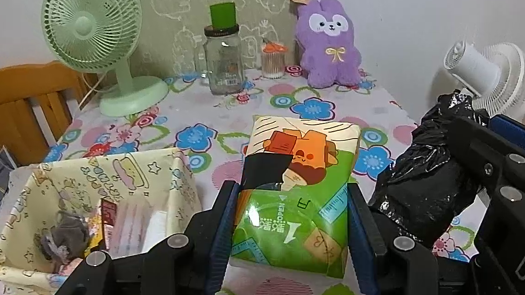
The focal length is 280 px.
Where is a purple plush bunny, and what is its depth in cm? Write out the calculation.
Pixel: (329, 43)
Endpoints: (297, 47), (354, 40)
Size in pixels = √((354 - 297)² + (47 - 40)²) = 57 px
True size ≈ 12.8 cm
Depth = focal length × true size / size in pixels = 280 × 12.8 / 57 = 62.9 cm
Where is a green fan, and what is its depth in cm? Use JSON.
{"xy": [95, 34], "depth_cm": 38.4}
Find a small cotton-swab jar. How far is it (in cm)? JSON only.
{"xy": [274, 61], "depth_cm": 62.2}
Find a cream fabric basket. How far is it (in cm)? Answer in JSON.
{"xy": [56, 194], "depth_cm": 23.8}
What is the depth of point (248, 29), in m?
0.66
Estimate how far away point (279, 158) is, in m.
0.12
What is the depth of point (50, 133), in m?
0.66
